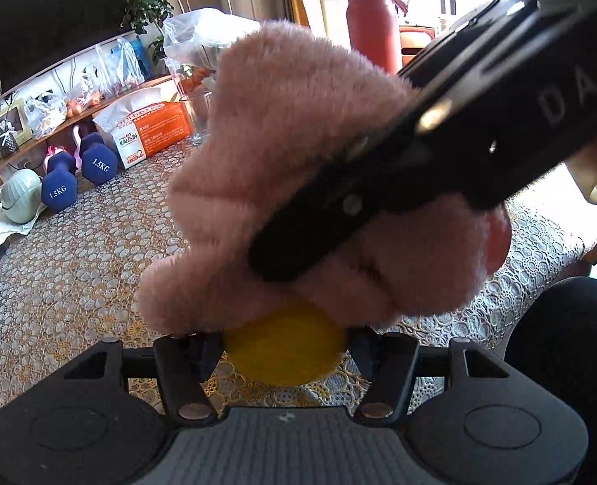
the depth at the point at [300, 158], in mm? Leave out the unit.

78

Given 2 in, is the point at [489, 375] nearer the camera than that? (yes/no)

no

